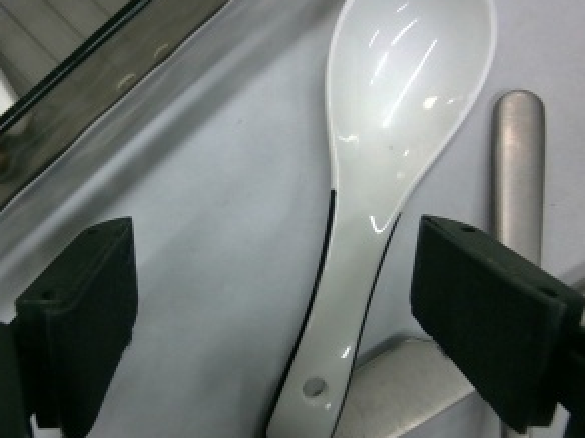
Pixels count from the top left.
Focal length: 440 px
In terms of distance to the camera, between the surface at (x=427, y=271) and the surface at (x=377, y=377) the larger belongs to the surface at (x=377, y=377).
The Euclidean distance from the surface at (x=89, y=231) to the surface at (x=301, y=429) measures 0.07 metres.
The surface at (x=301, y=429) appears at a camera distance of 0.11 metres.
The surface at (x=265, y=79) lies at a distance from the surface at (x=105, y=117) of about 0.05 metres.
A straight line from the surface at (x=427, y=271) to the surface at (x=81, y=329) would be 0.07 metres long.
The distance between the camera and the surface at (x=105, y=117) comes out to 0.12 metres.
